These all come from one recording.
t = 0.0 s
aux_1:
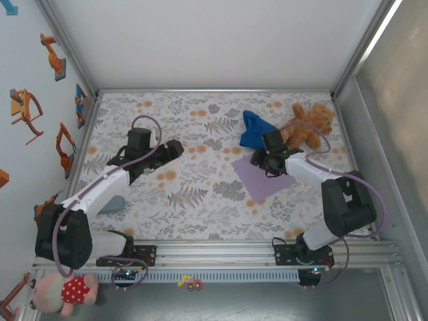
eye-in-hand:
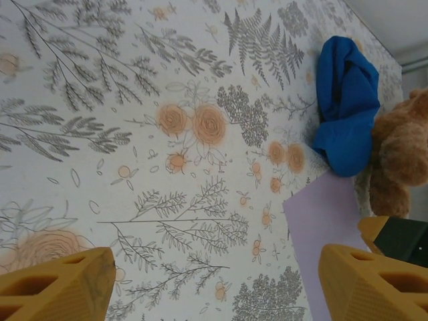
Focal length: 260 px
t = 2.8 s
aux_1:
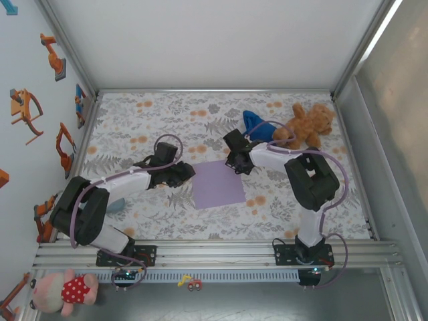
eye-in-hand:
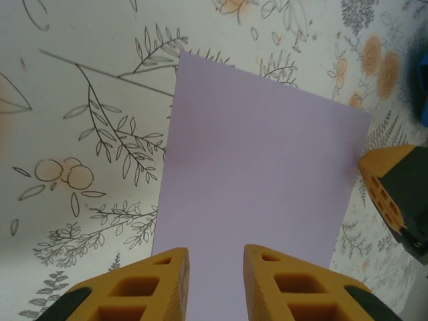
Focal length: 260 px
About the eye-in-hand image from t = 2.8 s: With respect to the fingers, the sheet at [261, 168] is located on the right.
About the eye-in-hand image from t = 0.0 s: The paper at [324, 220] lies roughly 0.336 metres from the fingertips.
